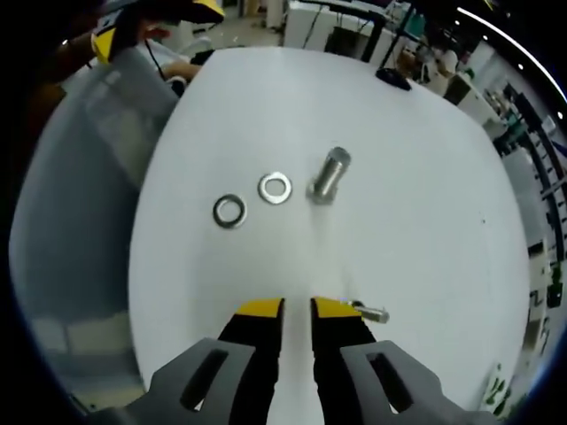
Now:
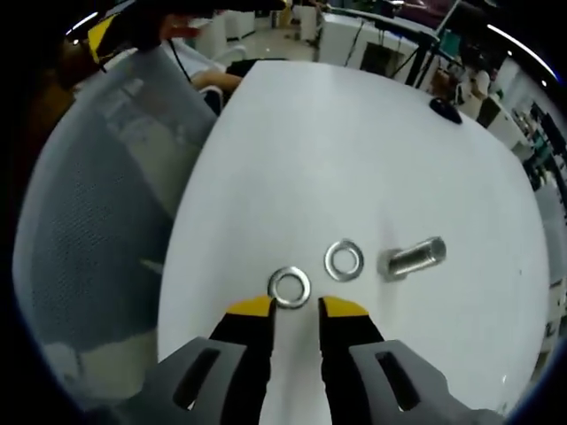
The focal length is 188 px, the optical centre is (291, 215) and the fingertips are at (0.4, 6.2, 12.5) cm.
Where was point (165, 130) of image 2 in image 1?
[136, 117]
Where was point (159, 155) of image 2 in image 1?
[131, 140]
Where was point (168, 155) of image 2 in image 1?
[139, 139]
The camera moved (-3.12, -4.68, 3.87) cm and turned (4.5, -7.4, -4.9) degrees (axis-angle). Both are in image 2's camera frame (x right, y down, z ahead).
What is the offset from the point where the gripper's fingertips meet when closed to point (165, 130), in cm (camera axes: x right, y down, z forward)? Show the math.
In image 1: (136, 117)
Lens distortion: too large to triangulate
Depth: about 17.4 cm
Right of the camera: about -15.4 cm
Down from the camera: about -10.4 cm
Offset = (right, down, depth) - fingertips = (-15.4, -10.4, 17.4) - (0.4, 6.2, 12.5) = (-15.8, -16.6, 4.9) cm
Between the fingers? no
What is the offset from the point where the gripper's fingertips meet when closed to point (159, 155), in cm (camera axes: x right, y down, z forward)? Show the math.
In image 1: (131, 140)
Lens distortion: too large to triangulate
Depth: about 17.3 cm
Right of the camera: about -15.4 cm
Down from the camera: about -7.1 cm
Offset = (right, down, depth) - fingertips = (-15.4, -7.1, 17.3) - (0.4, 6.2, 12.5) = (-15.8, -13.3, 4.8) cm
Between the fingers? no
